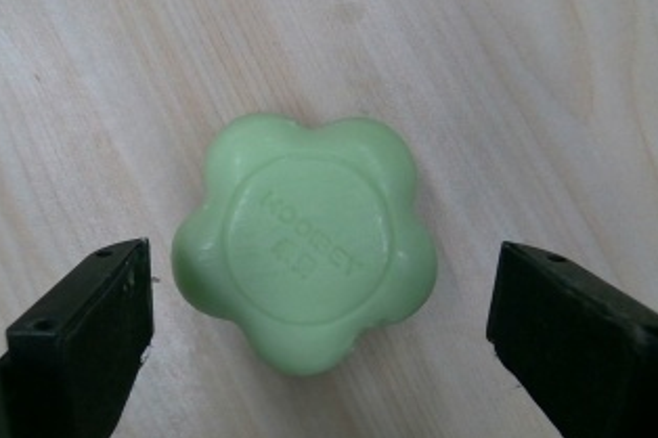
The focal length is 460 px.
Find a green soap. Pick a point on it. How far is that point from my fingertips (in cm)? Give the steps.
Where the fingertips would meet: at (311, 256), depth ≈ 11.2 cm
Green soap: at (304, 256), depth ≈ 10.3 cm
Ahead = object depth - fingertip depth = 10.3 - 11.2 = -0.9 cm
Right of the fingertips ≈ -0.2 cm
Down from the fingertips ≈ -0.1 cm
Distance = √(ahead² + right² + down²) = √((-0.9)² + (-0.2)² + (-0.1)²) = 0.9 cm
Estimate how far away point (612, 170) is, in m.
0.139
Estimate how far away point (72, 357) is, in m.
0.064
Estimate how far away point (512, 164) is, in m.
0.138
